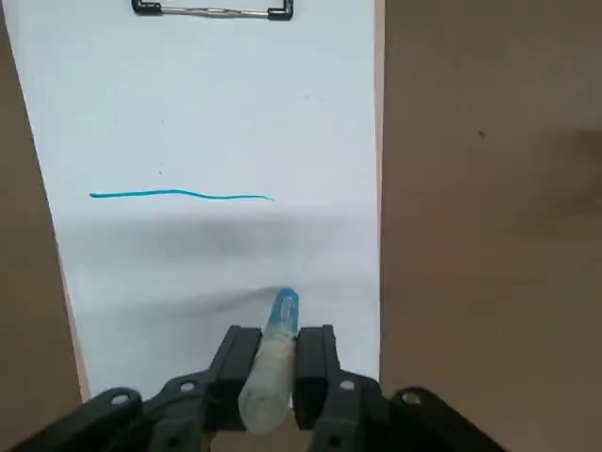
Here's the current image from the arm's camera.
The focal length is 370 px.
Between the white paper @ (x=216, y=121) and the blue pen @ (x=274, y=352), what's closest to the camera?
Answer: blue pen
Tell me if pixel (x=273, y=152) is farther away than pixel (x=467, y=216). Write 1 for yes and 0 for no.
Answer: 0
What's the z-distance of pixel (x=451, y=171) from the camera in centimetres? Just the number.
Answer: 28.1
How far is pixel (x=408, y=158) from me, looking through this camera in centimetres? Just the number.
Answer: 27.1
How far do you reckon the blue pen @ (x=274, y=352) is from the white paper @ (x=216, y=121) in centimetres? Just the number.
Answer: 16.4
Please report the distance between the lens and pixel (x=37, y=256). Use centimetres. Just the number.
Answer: 23.0
